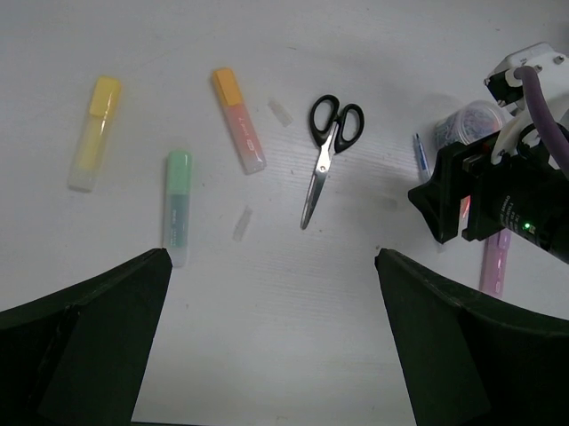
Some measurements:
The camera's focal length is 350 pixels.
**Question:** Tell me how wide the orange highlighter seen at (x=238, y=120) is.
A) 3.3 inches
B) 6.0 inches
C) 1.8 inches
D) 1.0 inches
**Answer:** D

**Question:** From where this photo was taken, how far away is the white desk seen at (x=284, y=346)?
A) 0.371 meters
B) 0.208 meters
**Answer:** A

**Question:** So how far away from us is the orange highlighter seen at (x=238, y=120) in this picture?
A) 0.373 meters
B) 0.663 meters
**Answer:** A

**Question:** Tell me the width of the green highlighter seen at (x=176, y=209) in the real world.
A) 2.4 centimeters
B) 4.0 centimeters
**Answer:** A

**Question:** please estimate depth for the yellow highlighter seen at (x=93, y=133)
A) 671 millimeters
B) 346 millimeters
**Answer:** B

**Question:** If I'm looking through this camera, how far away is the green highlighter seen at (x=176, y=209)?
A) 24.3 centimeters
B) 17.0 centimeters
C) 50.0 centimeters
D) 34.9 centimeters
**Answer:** D

